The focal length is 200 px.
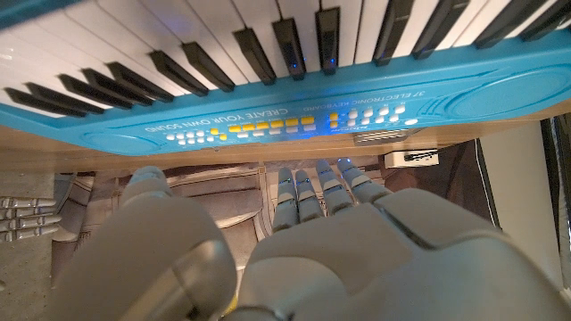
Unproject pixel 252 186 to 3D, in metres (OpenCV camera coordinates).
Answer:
(-0.111, 0.071, 0.744)

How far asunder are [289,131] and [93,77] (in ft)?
0.455

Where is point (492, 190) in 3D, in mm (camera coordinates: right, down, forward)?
(872, 92, 821)

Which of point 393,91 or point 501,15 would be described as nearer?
point 501,15

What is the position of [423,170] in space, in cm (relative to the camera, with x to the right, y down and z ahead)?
(55.1, 1.6, 77.2)

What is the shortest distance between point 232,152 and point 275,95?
439mm

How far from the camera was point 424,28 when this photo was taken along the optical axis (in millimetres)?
97

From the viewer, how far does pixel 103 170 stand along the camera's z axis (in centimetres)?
75.1

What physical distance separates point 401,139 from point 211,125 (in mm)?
373

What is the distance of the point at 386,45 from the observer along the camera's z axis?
103 mm

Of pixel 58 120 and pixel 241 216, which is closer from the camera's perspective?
pixel 58 120

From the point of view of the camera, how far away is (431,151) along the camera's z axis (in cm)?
66.8

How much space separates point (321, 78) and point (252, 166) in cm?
64.1

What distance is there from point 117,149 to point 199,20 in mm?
212

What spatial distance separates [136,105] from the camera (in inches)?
6.20

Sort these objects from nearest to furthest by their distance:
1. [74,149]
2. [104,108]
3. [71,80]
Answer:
1. [71,80]
2. [104,108]
3. [74,149]

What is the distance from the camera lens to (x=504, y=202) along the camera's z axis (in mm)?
825

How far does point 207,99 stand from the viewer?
0.144 meters

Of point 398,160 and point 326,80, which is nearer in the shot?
point 326,80

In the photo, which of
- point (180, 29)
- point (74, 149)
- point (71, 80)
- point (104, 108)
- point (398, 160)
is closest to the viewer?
point (180, 29)

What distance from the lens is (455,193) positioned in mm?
786

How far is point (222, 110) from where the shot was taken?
0.150 meters

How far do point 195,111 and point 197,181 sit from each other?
0.658 meters
